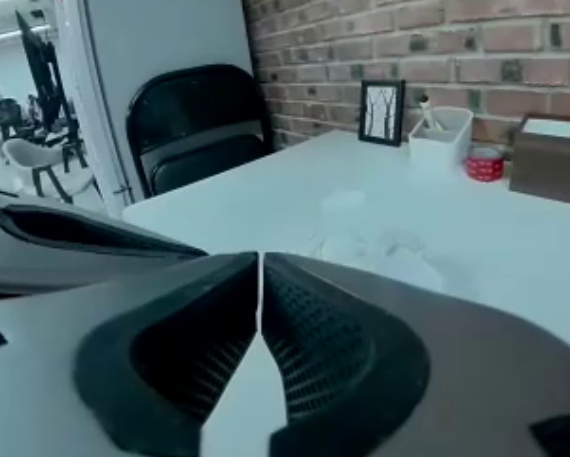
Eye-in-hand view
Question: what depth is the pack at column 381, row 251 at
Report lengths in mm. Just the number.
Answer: 267

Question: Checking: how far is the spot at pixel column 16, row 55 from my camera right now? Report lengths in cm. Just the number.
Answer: 271.0

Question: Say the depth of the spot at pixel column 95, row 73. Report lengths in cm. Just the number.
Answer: 57.8

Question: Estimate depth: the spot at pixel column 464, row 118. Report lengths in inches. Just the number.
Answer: 19.1

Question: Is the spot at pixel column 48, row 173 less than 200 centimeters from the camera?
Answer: Yes

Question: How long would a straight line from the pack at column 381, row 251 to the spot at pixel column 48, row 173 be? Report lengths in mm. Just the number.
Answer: 1707

